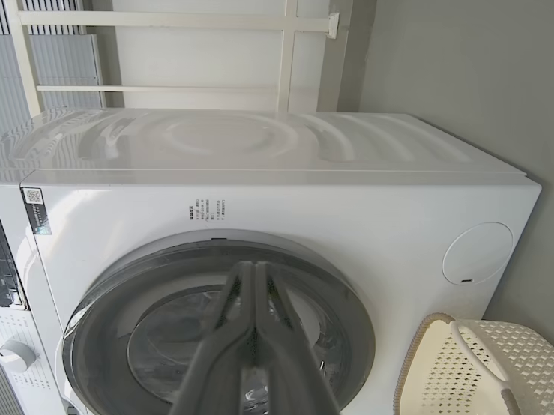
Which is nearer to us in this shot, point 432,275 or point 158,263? Looks like point 158,263.
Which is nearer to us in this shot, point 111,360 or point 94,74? Looks like point 111,360.
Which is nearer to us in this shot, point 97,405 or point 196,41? Looks like point 97,405.
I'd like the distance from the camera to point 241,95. About 1.077 m.
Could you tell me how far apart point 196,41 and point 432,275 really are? The distance is about 0.846 m.
